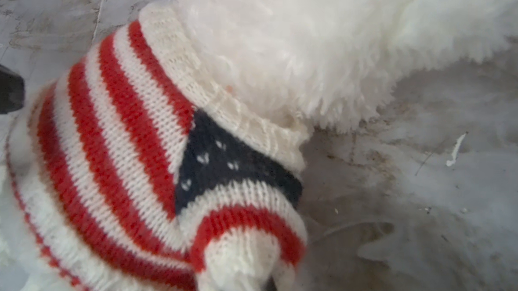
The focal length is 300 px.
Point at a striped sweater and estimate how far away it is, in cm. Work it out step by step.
Pixel: (156, 185)
Edge pixels: (74, 287), (239, 102)
Size in pixels = √((239 − 74)² + (287 − 102)²) = 248 px
Actual size ≈ 7.9 cm
Depth = focal length × actual size ÷ size in pixels = 300 × 7.9 ÷ 248 = 9.6 cm
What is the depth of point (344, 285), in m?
0.137
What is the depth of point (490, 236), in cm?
12.7
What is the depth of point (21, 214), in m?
0.103
